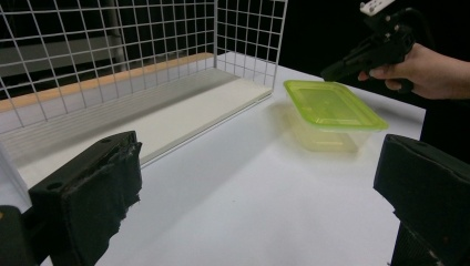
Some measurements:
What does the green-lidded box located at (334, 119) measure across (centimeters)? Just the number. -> 13.9
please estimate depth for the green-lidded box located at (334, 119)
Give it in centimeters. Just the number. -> 31.5
